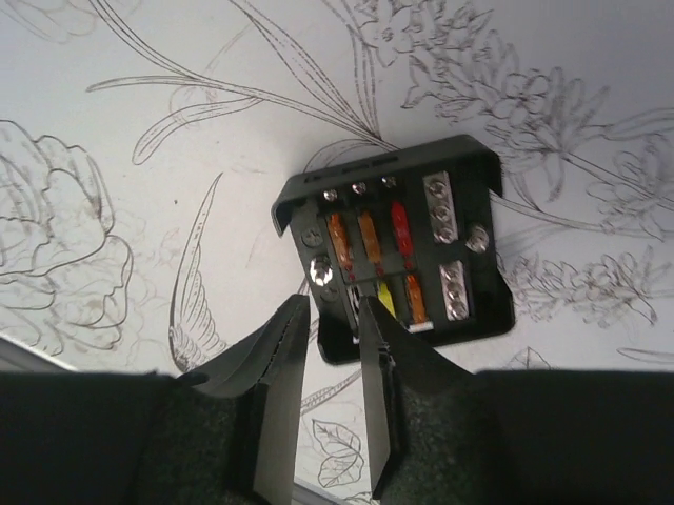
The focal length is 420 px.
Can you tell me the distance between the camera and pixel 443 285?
17.9cm

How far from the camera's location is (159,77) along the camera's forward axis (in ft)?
0.558

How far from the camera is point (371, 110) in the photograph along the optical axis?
0.570 ft

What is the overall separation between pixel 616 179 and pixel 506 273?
0.209ft

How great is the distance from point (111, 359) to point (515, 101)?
25.1 centimetres

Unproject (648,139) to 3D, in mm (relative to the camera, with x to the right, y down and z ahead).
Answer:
(132, -50, 175)

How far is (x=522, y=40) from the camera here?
16.0cm

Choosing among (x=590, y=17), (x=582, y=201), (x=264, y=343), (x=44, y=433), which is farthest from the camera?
(x=582, y=201)

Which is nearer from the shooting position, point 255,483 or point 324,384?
point 255,483

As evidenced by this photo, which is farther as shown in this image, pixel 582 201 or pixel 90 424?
pixel 582 201

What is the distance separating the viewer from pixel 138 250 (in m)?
0.207

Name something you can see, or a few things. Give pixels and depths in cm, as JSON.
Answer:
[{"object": "fuse box", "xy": [400, 253], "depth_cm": 17.2}]

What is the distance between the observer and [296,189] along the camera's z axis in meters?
0.166

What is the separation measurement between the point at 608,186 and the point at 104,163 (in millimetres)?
229

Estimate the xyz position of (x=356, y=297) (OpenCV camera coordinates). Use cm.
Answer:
(0.7, 1.9, 18.5)

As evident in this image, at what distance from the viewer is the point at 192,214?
0.197 m

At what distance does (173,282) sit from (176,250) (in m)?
0.019

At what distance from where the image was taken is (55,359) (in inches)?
9.52
